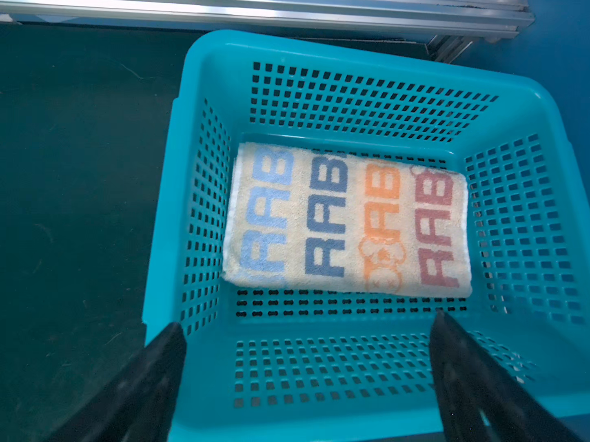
1. Moving the gripper 200 millimetres ahead, are its fingertips left short of the teal basket at column 308, row 365?
No
2. In image terms, is the needed movement of the towel at column 338, row 222 to the left or to the right to align it with the gripper?
Left
3. Do the jaws appear to the left of the teal basket at column 308, row 365?
Yes
4. To get the towel at column 338, row 222 to the teal basket at column 308, row 365, which way does it have to go in the frame: down or up?
Down
